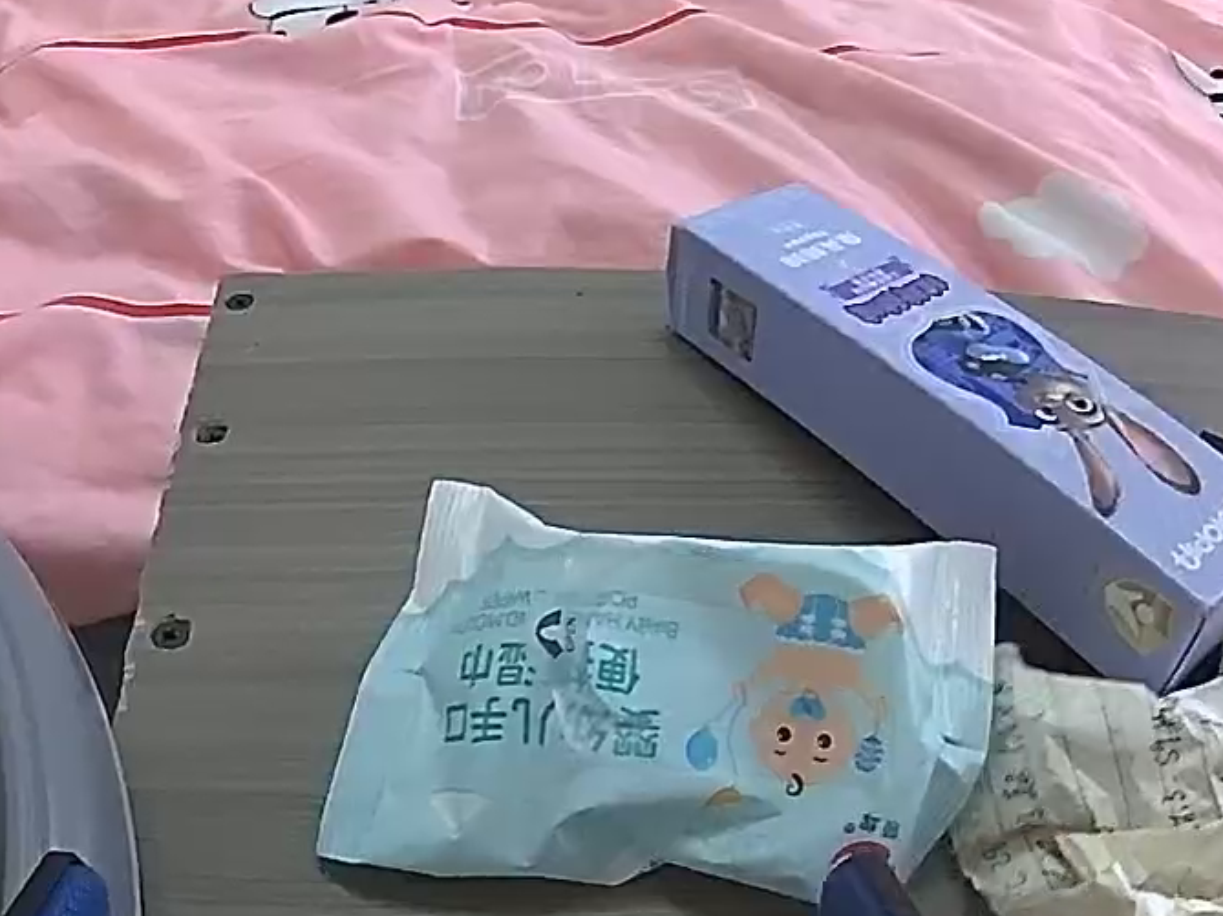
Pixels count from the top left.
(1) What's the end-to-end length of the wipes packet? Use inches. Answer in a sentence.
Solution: Based on the photo, the length of the wipes packet is estimated at 4.2 inches.
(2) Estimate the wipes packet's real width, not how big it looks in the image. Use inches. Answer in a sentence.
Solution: A gripper closing on the wipes packet needs an opening of about 2.2 inches.
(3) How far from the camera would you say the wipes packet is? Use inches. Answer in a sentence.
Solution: From where the picture was taken, the wipes packet is about 6.9 inches away.
